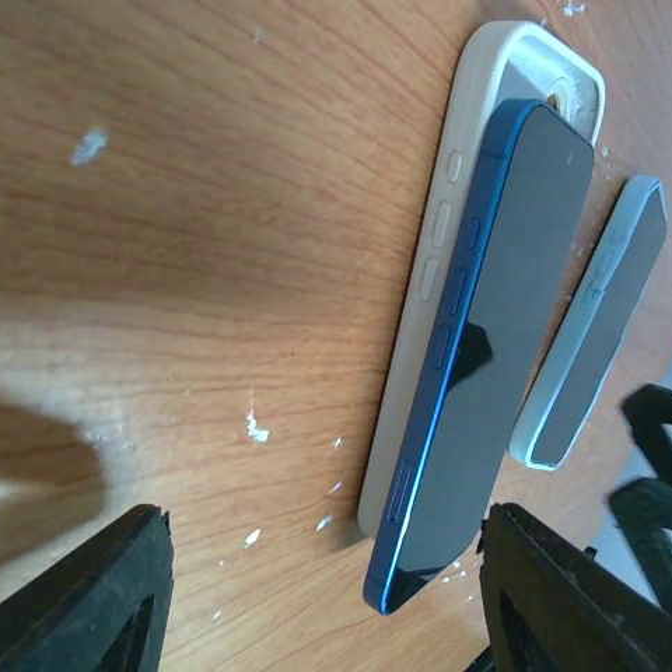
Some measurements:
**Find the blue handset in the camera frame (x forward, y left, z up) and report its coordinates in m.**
(0.137, -0.035, -0.003)

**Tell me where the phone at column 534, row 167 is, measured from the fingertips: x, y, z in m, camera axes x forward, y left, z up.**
(0.041, -0.052, 0.077)

